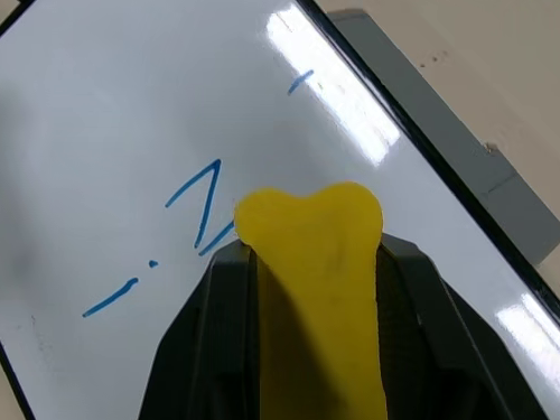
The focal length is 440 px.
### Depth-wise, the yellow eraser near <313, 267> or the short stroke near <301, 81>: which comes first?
the yellow eraser

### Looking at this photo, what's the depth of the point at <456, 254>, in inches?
5.9 inches

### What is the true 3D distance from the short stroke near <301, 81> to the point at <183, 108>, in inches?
1.9 inches

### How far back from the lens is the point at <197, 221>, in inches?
6.9 inches

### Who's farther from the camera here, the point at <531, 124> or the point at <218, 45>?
the point at <531, 124>

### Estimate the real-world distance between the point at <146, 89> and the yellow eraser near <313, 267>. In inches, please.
5.1 inches

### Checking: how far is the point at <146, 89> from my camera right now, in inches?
7.2 inches

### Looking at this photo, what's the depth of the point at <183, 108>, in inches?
7.0 inches

